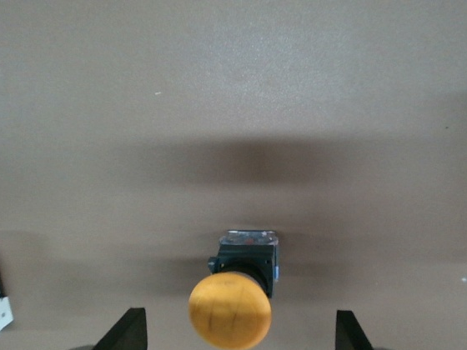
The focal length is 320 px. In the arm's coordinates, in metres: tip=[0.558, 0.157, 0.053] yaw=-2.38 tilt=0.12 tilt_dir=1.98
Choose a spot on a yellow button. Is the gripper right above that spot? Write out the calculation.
Yellow button: at (231, 312)
Going straight down, the gripper lands at: (244, 318)
Offset right in the image: about -0.004 m
Offset up in the image: about 0.015 m
Image right, in the arm's axes = (cos(yaw), sin(yaw)) = (cos(-2.38), sin(-2.38)) = (-0.724, -0.690)
Image up, in the arm's axes = (-sin(yaw), cos(yaw)) = (0.690, -0.724)
Move = offset right * image right + offset up * image up = -0.004 * (-0.724, -0.690) + 0.015 * (0.690, -0.724) = (0.013, -0.008) m
Goal = tip + move = (0.558, 0.157) + (0.013, -0.008) = (0.571, 0.149) m
Length of the move = sqrt(0.013^2 + (-0.008)^2) = 0.015 m
Lined up (within 0.02 m)? 0.015 < 0.02, so yes
